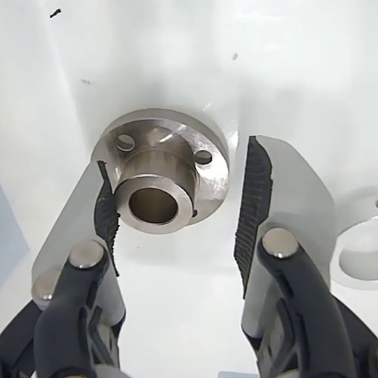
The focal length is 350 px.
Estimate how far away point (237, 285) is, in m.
0.193
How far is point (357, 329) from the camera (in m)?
0.076
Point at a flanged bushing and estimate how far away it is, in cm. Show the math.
Position in the image: (196, 145)
Opposite edges: (136, 111), (193, 223)
Size in pixels = √((193 - 136)² + (223 - 111)²) = 126 px
Real size ≈ 4.6 cm
Depth = focal length × real size / size in pixels = 350 × 4.6 / 126 = 12.8 cm
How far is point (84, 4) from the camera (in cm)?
10.9
